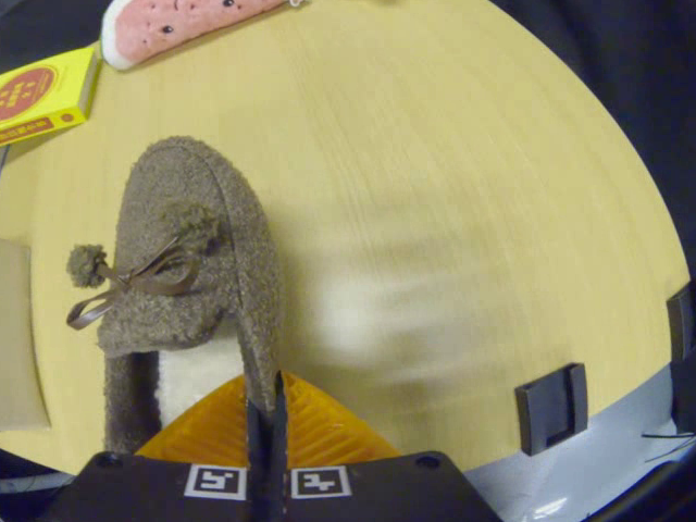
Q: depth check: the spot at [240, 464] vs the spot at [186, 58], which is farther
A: the spot at [186, 58]
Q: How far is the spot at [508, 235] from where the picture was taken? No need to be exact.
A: 0.27 m
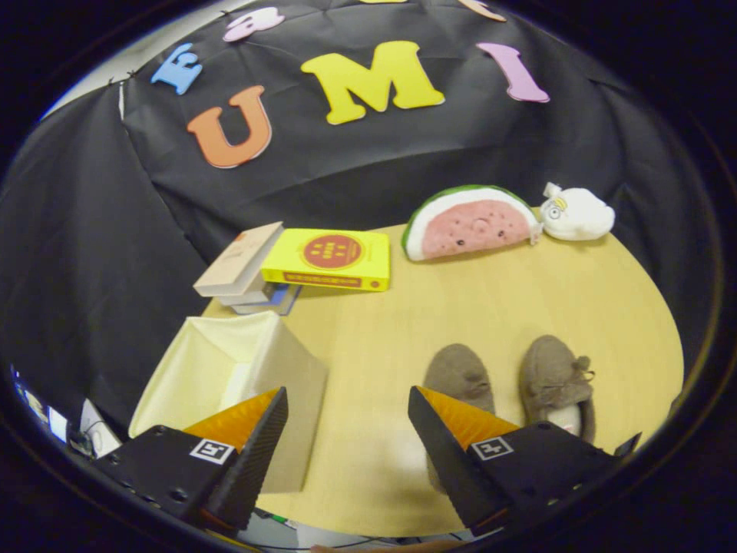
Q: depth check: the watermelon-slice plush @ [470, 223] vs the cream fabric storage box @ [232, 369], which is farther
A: the watermelon-slice plush
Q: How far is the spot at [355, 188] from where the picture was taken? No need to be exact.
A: 0.74 m
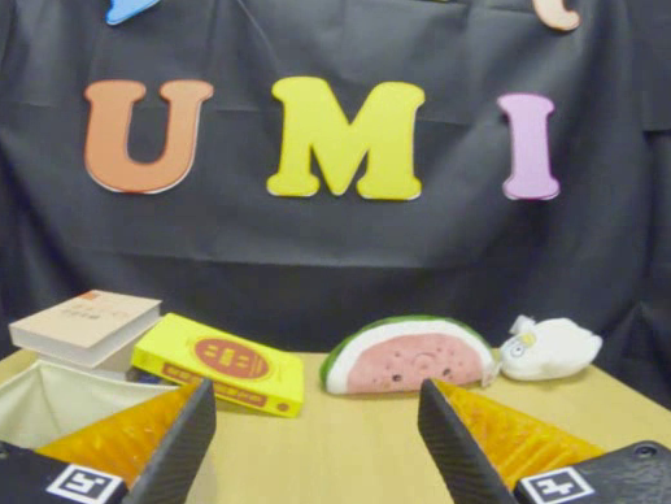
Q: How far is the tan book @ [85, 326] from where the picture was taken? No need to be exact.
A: 0.59 m
